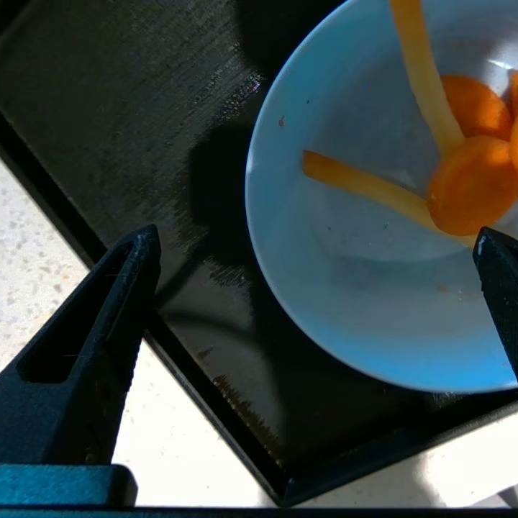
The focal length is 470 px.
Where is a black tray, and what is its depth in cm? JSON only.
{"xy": [91, 121], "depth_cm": 17.6}
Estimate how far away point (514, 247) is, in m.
0.111
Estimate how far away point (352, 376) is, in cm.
19.5
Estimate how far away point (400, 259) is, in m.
0.175
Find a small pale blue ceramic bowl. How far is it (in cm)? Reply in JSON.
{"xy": [394, 316], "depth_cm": 17.1}
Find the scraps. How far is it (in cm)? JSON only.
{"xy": [480, 158], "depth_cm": 13.6}
